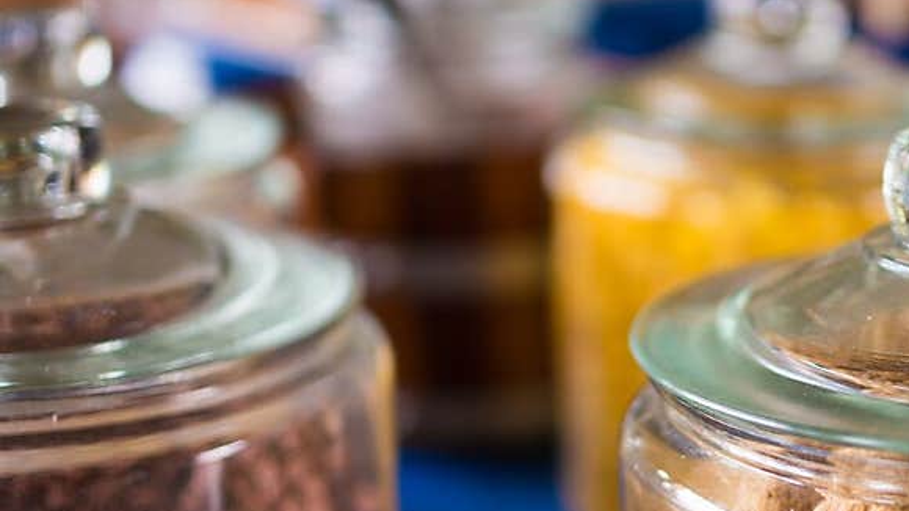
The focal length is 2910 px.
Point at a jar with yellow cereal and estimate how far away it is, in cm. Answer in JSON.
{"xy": [713, 187], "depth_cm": 90.8}
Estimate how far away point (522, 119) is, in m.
1.080
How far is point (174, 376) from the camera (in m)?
0.681
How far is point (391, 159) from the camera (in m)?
1.062
